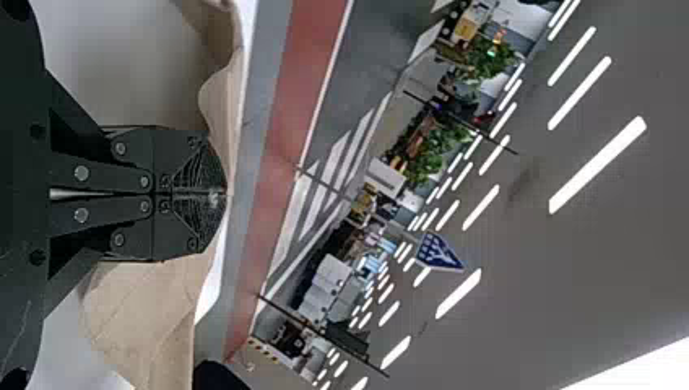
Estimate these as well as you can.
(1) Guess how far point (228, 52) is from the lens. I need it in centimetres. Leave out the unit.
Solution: 48.0
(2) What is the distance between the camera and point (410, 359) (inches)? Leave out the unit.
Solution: 236.8
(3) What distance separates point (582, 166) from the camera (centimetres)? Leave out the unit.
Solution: 397.1
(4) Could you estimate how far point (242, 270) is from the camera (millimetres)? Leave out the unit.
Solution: 4237
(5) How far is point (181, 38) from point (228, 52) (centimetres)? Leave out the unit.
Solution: 7.5
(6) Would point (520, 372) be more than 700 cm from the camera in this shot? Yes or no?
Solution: No.
